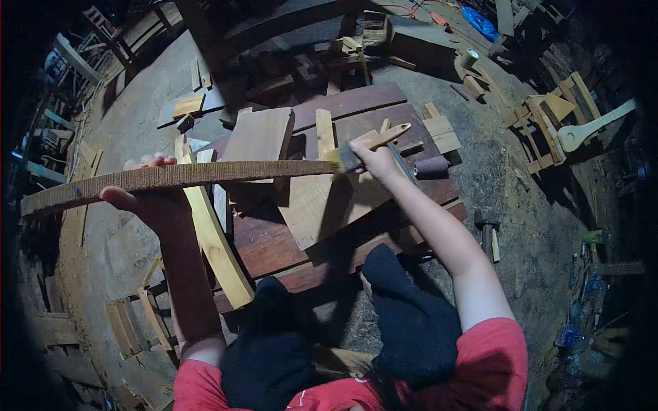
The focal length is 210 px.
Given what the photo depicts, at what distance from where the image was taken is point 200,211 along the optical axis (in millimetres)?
461

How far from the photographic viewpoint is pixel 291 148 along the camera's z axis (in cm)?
55.6

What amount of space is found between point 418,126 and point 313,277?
55.4 cm

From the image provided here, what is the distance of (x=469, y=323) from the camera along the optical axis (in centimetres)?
17.5

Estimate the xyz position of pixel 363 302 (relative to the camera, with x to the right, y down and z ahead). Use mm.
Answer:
(101, 282, 596)

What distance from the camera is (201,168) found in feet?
0.625

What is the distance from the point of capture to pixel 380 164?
1.193 feet

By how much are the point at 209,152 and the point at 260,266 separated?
0.379m

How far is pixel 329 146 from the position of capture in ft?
1.755

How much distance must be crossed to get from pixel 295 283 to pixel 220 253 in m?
0.202

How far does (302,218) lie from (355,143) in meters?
0.205

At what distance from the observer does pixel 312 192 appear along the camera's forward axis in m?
0.486

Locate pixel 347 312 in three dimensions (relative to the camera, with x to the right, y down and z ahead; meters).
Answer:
(0.052, 0.315, 0.594)

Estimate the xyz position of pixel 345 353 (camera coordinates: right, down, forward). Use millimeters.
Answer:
(46, 416, 507)

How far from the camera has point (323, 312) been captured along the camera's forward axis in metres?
0.590

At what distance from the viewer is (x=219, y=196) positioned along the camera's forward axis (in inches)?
20.39
